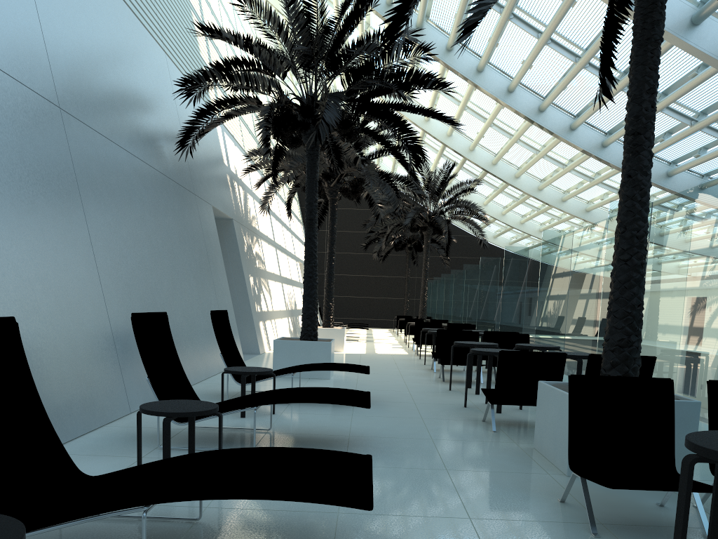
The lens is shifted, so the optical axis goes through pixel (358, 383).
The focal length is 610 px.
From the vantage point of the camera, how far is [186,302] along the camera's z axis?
9.62 meters

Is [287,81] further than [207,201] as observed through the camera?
Yes

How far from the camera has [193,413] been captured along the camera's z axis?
4.24 meters

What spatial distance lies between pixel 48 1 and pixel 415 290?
29.5 metres

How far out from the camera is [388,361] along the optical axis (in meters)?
14.5

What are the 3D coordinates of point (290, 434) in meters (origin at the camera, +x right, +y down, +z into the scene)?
(-0.68, 0.50, 6.05)

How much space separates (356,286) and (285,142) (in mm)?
23467

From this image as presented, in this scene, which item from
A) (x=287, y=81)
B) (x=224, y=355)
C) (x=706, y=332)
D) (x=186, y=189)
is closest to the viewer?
(x=706, y=332)

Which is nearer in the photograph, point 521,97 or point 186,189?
point 186,189

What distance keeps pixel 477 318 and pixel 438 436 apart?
1027 centimetres

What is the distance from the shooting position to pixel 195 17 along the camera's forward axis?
14.5 meters

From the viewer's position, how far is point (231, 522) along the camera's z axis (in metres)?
3.58

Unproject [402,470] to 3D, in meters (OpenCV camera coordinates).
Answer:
(0.35, 0.69, 4.86)

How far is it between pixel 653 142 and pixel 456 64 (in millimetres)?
12590

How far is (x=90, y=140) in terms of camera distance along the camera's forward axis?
7.02 meters

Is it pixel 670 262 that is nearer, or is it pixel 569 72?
pixel 670 262

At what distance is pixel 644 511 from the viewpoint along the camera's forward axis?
13.3 feet

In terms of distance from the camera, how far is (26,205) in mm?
5369

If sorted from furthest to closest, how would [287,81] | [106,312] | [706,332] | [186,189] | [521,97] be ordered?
1. [287,81]
2. [521,97]
3. [186,189]
4. [106,312]
5. [706,332]

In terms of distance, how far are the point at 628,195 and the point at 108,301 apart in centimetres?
529

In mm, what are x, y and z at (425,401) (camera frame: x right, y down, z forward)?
(916, 255, 8455)

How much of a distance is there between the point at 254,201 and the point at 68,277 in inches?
523

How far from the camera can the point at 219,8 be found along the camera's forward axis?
18237mm
